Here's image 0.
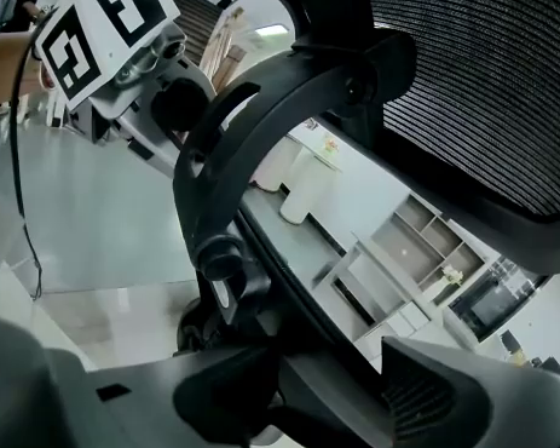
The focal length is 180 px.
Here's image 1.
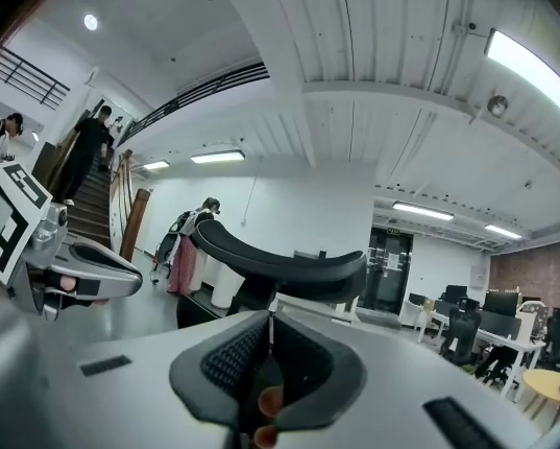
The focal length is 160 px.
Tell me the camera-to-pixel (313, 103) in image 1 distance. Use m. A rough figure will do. 1.6
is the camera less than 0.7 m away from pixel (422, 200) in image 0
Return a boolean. False
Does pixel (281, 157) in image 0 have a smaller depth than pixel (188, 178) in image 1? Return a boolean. True
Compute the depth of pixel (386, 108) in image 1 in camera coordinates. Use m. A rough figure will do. 1.3
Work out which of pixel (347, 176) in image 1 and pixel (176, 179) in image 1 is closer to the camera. pixel (347, 176) in image 1
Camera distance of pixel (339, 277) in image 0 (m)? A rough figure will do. 1.7
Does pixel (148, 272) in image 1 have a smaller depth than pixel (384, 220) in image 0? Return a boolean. False
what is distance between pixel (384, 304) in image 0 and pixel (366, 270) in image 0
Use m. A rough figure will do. 0.4
